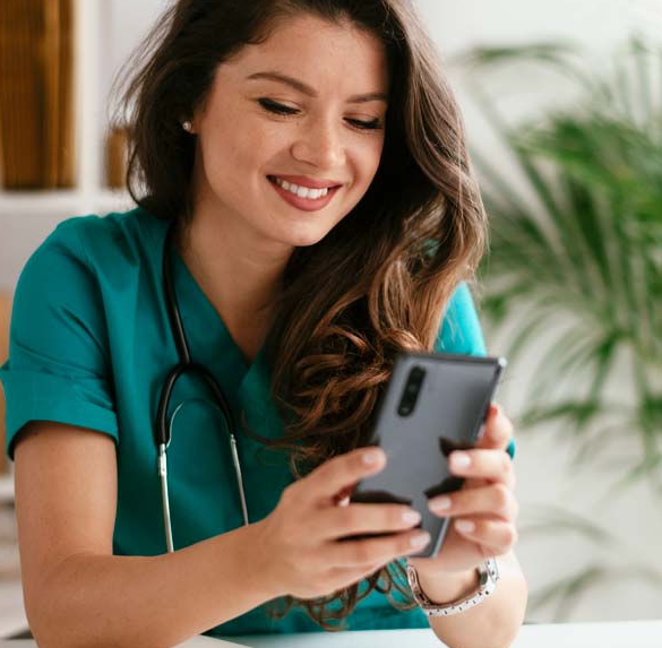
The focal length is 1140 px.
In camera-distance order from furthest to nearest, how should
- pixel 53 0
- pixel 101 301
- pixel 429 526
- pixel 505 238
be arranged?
1. pixel 505 238
2. pixel 53 0
3. pixel 101 301
4. pixel 429 526

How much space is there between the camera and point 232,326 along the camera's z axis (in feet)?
4.53

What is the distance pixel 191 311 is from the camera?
135 cm

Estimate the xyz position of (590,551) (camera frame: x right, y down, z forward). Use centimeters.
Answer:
(62, 54, 273)

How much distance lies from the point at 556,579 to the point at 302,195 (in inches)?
68.8

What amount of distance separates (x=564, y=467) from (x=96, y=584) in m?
1.83

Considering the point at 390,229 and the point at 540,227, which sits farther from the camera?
the point at 540,227

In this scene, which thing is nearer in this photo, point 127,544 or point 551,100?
point 127,544

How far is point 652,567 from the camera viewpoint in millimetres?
2717

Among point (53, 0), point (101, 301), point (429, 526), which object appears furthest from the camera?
point (53, 0)

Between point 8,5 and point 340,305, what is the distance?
115 cm

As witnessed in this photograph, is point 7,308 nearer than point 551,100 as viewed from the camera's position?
Yes

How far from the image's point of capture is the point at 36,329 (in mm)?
1202

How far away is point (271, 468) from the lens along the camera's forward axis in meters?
1.31

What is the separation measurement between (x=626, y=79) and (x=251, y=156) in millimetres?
1578

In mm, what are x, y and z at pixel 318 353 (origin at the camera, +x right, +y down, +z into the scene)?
(-14, 33, 1295)

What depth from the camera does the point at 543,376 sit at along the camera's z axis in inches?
104

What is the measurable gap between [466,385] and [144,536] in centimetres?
56

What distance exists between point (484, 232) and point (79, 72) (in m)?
1.07

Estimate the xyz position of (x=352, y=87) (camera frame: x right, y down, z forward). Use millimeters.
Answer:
(23, -251, 1202)

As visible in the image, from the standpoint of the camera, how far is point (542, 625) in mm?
1294

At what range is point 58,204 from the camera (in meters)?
2.16

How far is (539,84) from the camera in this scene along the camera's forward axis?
261cm
